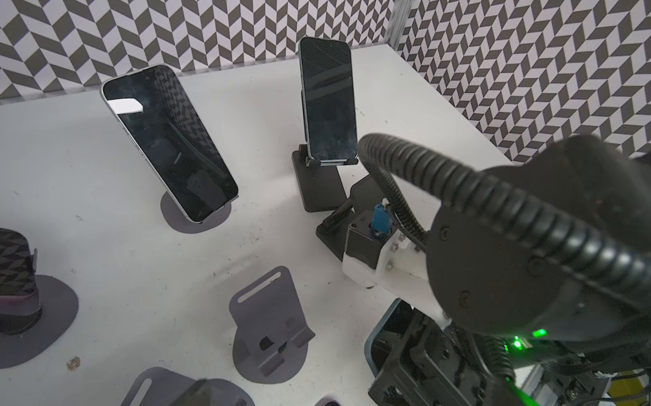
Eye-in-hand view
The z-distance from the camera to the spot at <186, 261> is 14.0in.
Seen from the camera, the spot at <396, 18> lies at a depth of 31.9in.
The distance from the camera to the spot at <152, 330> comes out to 12.0in.
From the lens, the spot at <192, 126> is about 13.3in away.
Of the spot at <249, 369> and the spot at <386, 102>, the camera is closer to the spot at <249, 369>.
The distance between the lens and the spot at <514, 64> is 24.7in.
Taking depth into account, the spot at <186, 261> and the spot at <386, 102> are 20.3in apart.
